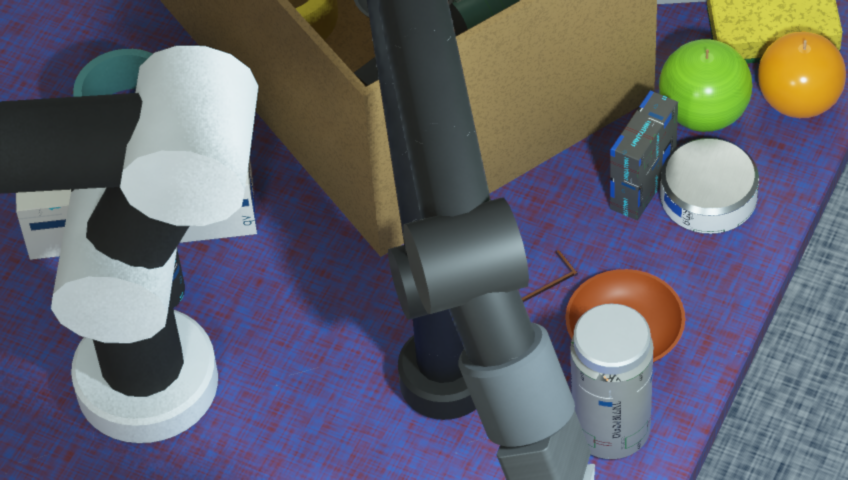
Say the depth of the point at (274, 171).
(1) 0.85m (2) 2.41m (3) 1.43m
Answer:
2
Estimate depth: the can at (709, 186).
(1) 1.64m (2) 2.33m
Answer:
2
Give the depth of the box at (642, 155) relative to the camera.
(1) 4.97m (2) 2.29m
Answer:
2
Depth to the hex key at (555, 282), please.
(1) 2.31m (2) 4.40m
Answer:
1
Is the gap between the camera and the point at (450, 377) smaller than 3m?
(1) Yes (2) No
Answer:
1
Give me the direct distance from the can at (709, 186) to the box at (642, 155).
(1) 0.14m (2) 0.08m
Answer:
2
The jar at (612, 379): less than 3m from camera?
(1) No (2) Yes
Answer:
2
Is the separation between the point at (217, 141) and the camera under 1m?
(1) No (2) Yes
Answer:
1
